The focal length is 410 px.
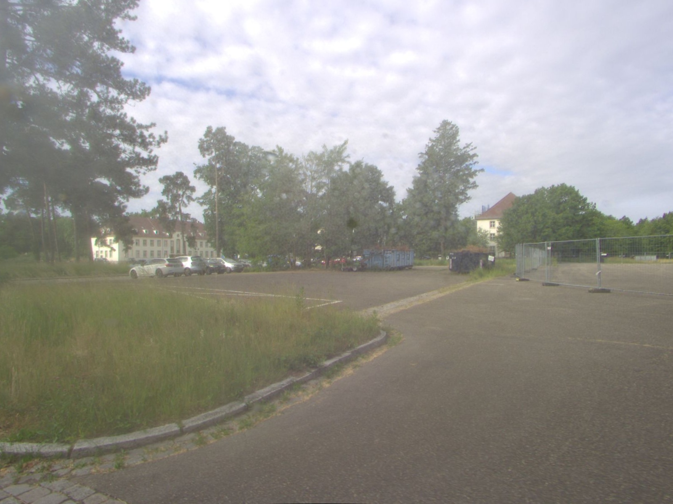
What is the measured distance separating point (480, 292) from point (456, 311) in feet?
18.7

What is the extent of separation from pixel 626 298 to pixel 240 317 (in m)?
13.4

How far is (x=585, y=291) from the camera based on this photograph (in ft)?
55.8

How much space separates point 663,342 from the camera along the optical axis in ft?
24.0

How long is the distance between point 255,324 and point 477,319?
5696 millimetres

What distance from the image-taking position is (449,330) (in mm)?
8520

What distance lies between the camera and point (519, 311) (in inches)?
441

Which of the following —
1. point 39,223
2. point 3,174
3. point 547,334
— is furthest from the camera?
point 39,223

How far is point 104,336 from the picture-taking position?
20.6 ft

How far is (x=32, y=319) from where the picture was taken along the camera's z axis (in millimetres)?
6415

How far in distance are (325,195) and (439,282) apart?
13178 millimetres

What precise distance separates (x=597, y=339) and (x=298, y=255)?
30685 mm

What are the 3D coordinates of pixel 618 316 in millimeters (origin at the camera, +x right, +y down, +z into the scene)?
(6817, 1513, 10300)

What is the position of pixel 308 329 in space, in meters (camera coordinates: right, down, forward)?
(-0.47, 1.22, 6.78)

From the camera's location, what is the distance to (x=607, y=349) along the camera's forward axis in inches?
265

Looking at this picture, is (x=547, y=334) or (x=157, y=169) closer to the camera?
(x=547, y=334)

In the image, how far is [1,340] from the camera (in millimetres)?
5141

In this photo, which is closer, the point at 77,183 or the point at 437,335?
the point at 437,335

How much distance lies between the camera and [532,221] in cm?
7213

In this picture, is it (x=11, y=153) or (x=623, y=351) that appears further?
(x=11, y=153)

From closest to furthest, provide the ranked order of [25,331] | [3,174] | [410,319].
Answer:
[25,331] < [410,319] < [3,174]

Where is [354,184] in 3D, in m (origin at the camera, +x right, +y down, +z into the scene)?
(1.38, -5.15, 32.76)

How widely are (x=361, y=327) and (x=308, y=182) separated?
2559cm
